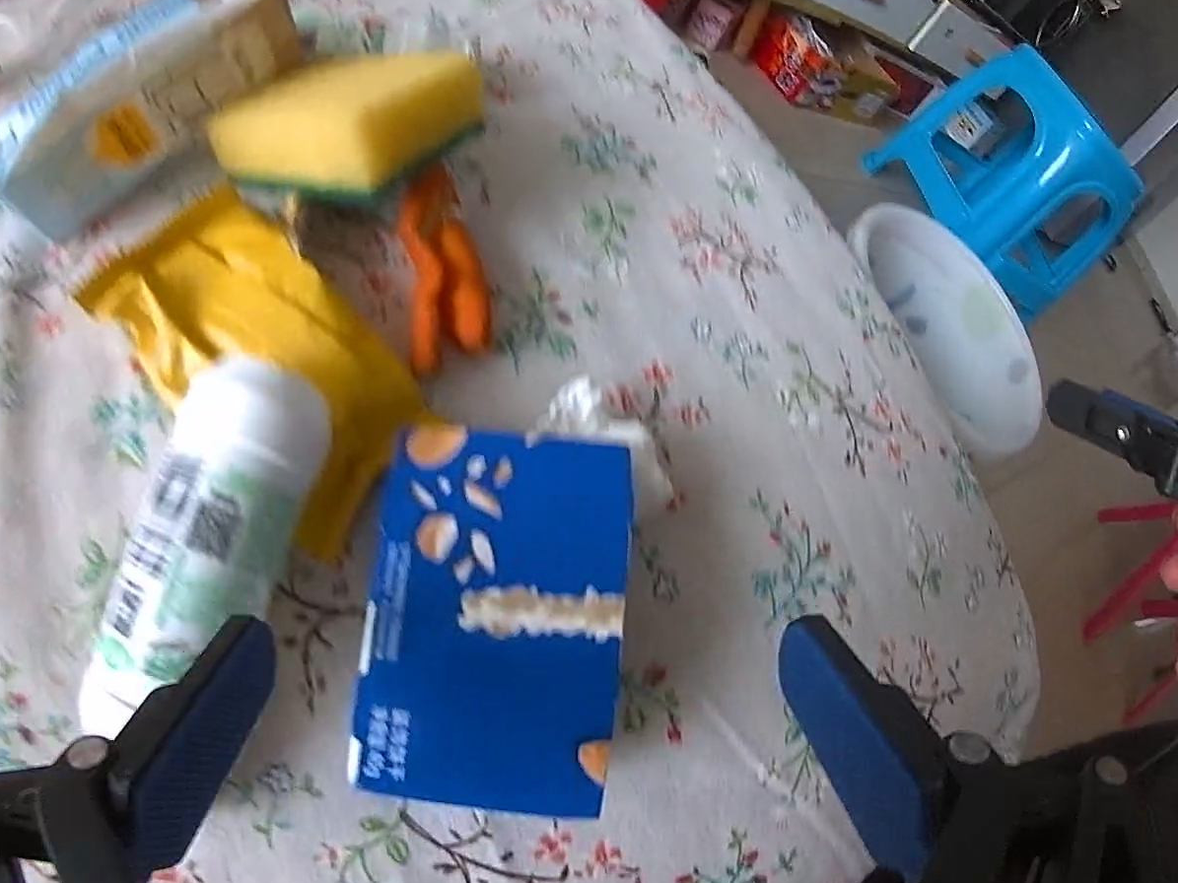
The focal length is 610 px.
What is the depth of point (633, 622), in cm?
17.1
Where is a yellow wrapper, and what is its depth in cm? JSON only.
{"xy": [221, 284], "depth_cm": 16.3}
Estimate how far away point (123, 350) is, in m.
0.161
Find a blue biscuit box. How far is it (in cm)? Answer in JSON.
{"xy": [495, 608], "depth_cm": 13.1}
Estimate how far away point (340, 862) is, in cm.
12.4
